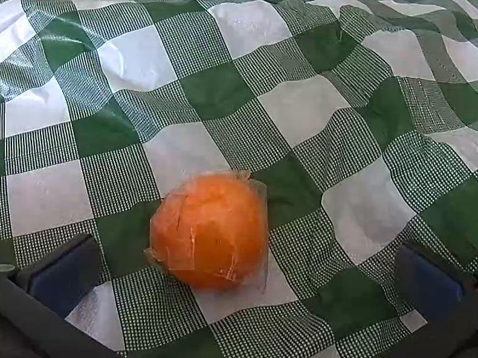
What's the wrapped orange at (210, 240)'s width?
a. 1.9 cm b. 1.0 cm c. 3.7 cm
c. 3.7 cm
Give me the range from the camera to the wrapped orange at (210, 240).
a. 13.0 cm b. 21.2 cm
a. 13.0 cm
